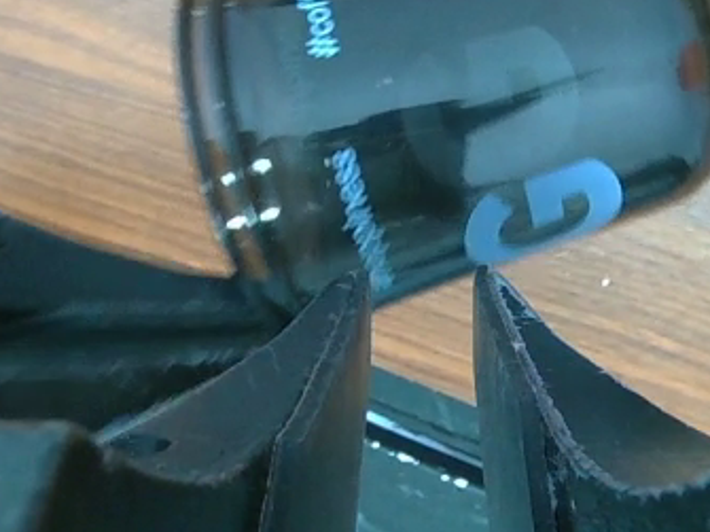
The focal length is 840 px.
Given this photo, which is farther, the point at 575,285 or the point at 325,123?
the point at 575,285

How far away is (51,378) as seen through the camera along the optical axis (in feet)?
0.45

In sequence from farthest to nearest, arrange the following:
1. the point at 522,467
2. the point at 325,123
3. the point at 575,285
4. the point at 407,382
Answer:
the point at 407,382
the point at 575,285
the point at 325,123
the point at 522,467

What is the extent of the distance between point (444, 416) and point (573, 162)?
0.648 ft

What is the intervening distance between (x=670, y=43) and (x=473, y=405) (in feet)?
0.66

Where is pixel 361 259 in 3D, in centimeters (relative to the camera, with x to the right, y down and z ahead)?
(0.1, -0.1, 15.8)

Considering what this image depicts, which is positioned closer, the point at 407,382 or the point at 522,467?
the point at 522,467

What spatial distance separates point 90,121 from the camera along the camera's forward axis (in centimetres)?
34.7

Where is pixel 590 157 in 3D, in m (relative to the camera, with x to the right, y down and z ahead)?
(0.044, -0.020, 0.152)

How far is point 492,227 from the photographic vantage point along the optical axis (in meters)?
0.16

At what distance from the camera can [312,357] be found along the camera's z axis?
0.10 metres

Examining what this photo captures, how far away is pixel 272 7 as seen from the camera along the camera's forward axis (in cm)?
15.1

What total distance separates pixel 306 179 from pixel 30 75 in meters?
0.25

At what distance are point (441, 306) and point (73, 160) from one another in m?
0.17

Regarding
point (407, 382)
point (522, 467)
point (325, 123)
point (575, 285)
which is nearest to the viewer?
point (522, 467)

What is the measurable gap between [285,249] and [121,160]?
0.21m

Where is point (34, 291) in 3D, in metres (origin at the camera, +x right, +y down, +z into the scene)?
(-0.051, 0.004, 0.140)

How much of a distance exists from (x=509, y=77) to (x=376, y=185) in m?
0.03

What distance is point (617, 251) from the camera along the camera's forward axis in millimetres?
268

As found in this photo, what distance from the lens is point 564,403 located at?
0.288ft

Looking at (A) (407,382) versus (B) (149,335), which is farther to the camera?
(A) (407,382)

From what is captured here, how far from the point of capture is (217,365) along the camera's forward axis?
0.16m

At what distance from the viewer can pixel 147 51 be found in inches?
12.52
